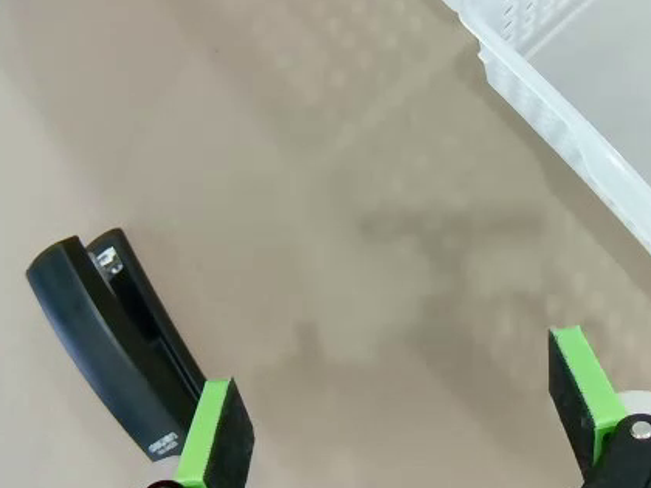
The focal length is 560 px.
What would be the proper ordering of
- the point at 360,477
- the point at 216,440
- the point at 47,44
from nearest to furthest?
the point at 216,440
the point at 360,477
the point at 47,44

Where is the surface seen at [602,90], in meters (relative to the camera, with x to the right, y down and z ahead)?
(0.124, -0.068, 0.224)

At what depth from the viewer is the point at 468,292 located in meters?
0.238

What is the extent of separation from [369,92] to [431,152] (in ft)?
0.133

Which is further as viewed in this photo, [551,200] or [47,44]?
[47,44]

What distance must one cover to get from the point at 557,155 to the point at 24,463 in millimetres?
342

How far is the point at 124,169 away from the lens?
28.1cm

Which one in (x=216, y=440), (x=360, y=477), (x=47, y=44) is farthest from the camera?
(x=47, y=44)

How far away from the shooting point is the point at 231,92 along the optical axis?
26.8 centimetres

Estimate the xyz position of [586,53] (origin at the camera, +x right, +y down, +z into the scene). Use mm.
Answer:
(118, -86, 226)

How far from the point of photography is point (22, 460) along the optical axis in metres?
0.293

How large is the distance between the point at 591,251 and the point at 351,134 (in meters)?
0.120

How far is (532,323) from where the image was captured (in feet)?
0.758

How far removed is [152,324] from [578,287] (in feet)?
0.650

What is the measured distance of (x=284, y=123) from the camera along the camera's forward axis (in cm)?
26.1

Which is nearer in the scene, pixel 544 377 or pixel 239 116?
pixel 544 377

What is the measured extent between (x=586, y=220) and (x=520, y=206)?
1.21 inches

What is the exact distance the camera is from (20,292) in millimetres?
295

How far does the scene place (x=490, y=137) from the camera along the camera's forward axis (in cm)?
23.8

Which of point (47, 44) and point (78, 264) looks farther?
point (47, 44)

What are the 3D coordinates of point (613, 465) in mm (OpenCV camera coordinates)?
(50, 40, 85)

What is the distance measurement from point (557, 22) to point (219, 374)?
230 millimetres

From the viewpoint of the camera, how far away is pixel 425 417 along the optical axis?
241 millimetres
